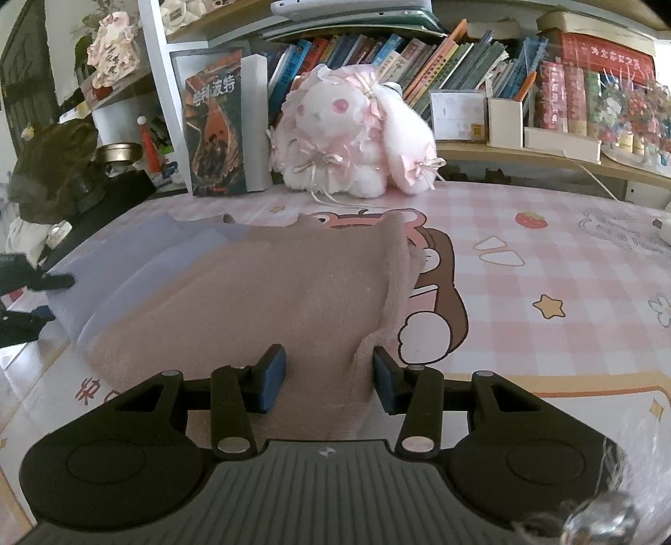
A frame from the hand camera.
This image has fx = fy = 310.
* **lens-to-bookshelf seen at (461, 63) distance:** 14.1 in
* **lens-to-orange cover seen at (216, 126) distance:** 17.5 in
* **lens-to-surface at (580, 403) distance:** 4.6 in
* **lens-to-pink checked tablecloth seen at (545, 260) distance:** 8.6 in
